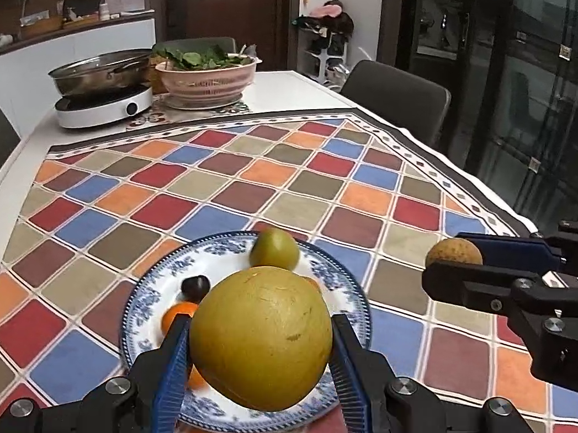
### Which one is farther, camera-wise: the large yellow-green fruit or the steel pan?
steel pan

### Does the large yellow-green fruit measure less than 3 centimetres from side to side? Write 1 for yes and 0 for no.
0

### What's the length of the vector from the chequered multicoloured cloth at (x=319, y=186) to the steel pan at (x=101, y=87), in centimetres? Round it.
53

### Find the depth of the chequered multicoloured cloth. [centimetres] Round it.
48

